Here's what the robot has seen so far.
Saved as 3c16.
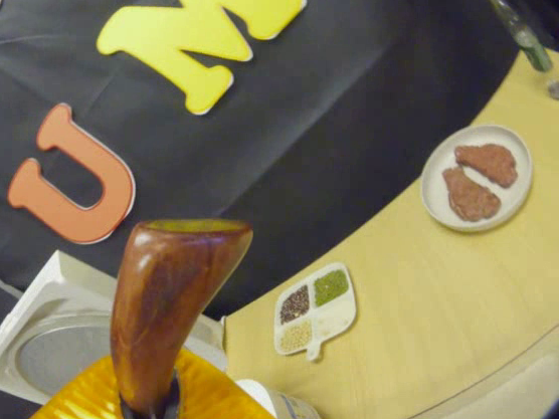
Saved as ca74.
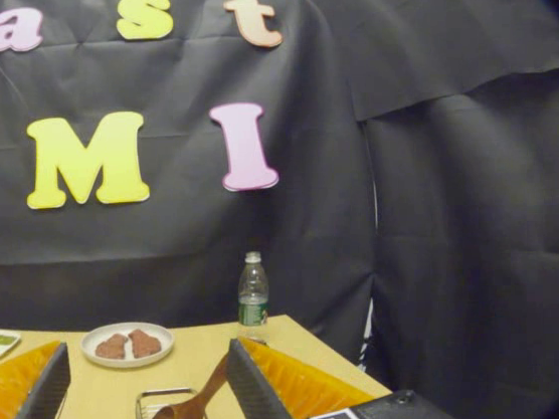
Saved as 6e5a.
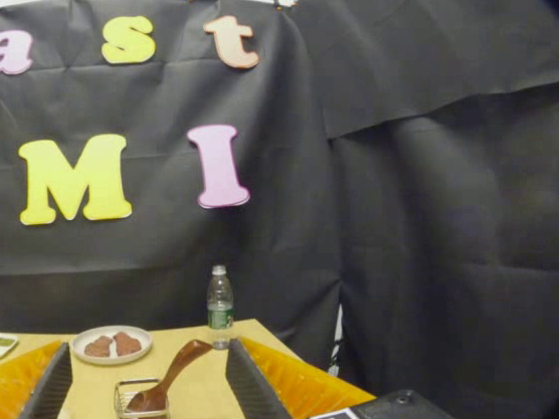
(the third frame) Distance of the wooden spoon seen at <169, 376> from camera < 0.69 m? yes
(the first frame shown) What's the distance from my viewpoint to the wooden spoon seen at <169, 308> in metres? It's 0.075 m away.
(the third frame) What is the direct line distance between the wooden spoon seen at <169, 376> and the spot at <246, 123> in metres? I get 0.934 m.
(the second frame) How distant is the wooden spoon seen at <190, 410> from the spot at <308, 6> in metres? About 1.477 m.
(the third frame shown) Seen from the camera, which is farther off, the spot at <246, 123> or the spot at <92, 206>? the spot at <246, 123>
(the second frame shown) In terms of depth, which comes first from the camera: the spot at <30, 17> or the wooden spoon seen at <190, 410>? The closer one is the wooden spoon seen at <190, 410>.
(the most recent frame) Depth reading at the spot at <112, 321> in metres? Maybe 0.855 m.
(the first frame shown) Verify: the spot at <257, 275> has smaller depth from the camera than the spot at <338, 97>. no
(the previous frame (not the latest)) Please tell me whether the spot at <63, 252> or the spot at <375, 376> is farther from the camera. The farther one is the spot at <375, 376>.
